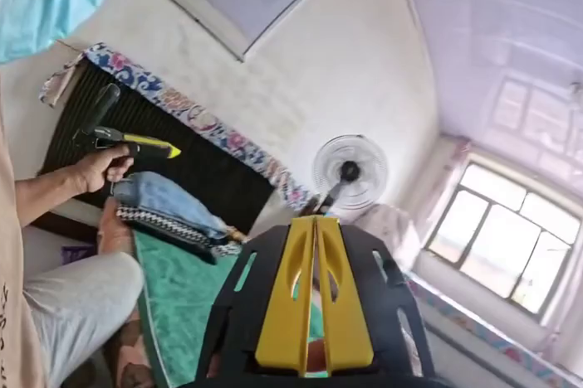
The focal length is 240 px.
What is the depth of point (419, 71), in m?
3.396
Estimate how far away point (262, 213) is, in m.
2.334
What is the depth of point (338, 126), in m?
2.804
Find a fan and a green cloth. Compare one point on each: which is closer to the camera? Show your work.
Fan: pixel (351, 169), depth ~ 202.3 cm
Green cloth: pixel (179, 291), depth ~ 81.4 cm
Comparison: 81.4 < 202.3
Closer: green cloth
